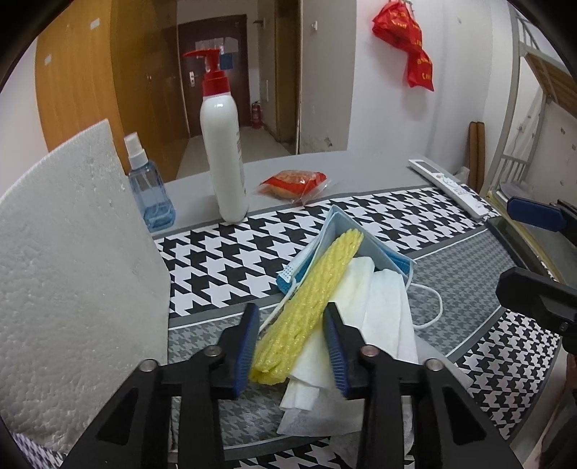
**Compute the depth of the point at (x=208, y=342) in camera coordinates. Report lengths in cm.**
15.6 centimeters

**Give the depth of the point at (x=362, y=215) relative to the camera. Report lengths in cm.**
26.7 centimeters

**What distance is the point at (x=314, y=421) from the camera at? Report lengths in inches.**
3.3 inches

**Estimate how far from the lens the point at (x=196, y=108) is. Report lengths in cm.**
270.6 centimeters

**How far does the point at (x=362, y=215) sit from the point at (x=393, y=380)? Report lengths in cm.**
23.2 centimeters

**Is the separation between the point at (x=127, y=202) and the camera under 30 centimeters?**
yep

